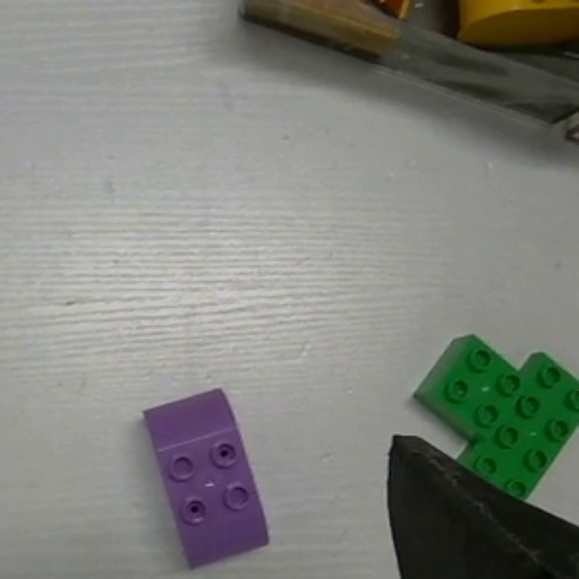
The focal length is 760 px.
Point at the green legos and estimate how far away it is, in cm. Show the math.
Location: (510, 415)
Edge pixels: (438, 361), (561, 449)
Size in the image = √((561 - 438)² + (449 - 361)²) = 151 px
Physical size ≈ 6.6 cm
Depth = focal length · physical size / size in the image = 760 · 6.6 / 151 = 33.2 cm
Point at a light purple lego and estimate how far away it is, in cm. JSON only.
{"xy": [208, 477], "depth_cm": 27.2}
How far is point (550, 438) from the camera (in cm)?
31.8
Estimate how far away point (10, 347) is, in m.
0.308
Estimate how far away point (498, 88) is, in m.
0.323
